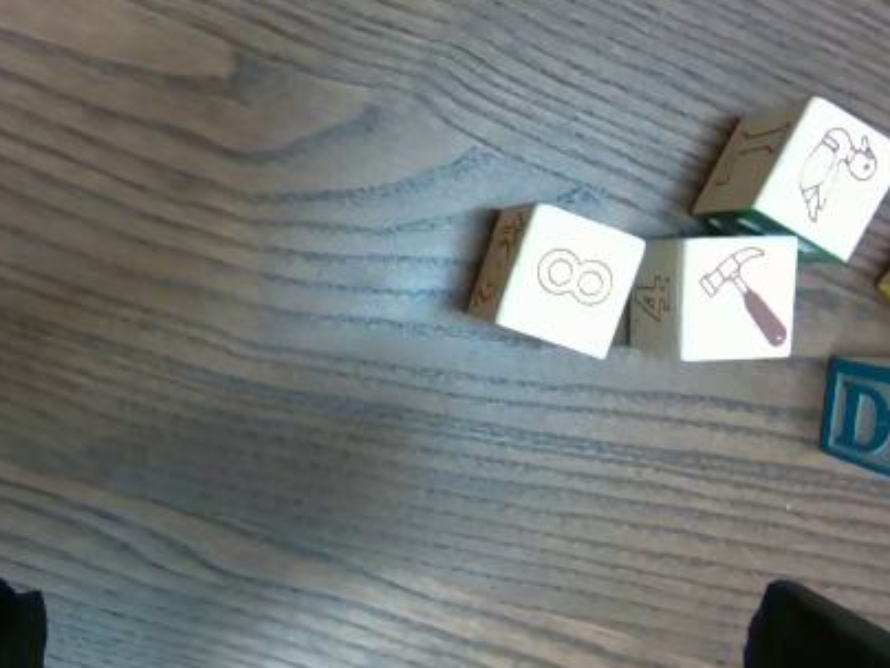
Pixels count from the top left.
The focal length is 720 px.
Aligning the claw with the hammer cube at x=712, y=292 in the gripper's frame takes 3.3 in to the right and 0.5 in up.
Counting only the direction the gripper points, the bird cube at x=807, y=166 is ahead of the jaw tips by 4.1 in.
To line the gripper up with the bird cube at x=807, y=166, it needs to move 4.2 in to the right.
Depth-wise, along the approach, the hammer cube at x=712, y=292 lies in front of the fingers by 3.7 in.
